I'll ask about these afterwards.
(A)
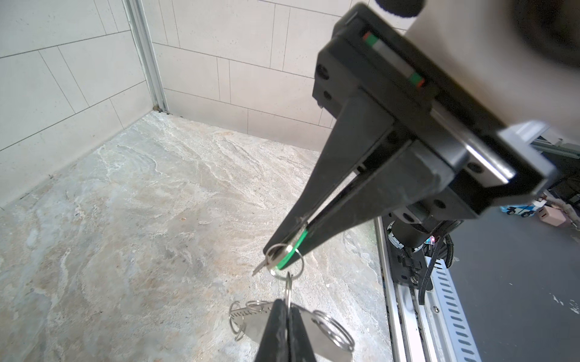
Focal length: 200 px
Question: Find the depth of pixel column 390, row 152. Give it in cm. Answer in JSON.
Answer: {"result_cm": 9.1}

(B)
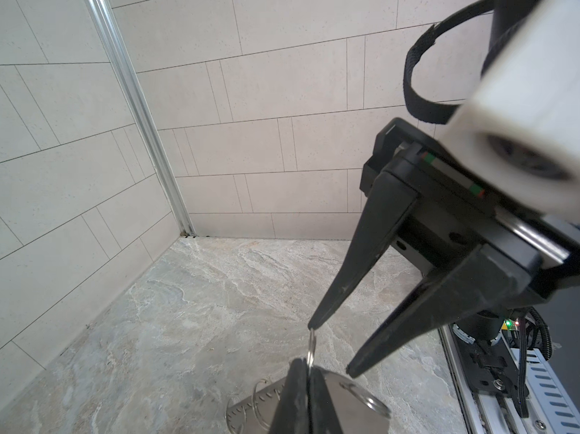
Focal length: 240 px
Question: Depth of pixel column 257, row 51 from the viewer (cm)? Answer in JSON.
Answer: {"result_cm": 58.6}

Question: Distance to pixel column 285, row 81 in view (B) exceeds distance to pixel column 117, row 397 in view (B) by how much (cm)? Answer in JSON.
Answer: {"result_cm": 19.5}

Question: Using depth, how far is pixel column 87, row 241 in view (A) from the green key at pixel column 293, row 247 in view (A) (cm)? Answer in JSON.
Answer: {"result_cm": 44.0}

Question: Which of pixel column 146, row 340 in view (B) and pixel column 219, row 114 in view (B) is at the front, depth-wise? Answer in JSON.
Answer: {"result": "pixel column 146, row 340 in view (B)"}

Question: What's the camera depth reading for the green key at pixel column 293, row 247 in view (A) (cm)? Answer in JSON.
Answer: {"result_cm": 9.4}

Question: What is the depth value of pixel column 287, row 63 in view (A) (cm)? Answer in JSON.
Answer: {"result_cm": 56.6}

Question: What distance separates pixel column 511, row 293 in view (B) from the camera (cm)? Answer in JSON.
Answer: {"result_cm": 8.9}

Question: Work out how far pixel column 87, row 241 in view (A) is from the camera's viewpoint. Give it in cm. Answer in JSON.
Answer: {"result_cm": 35.9}

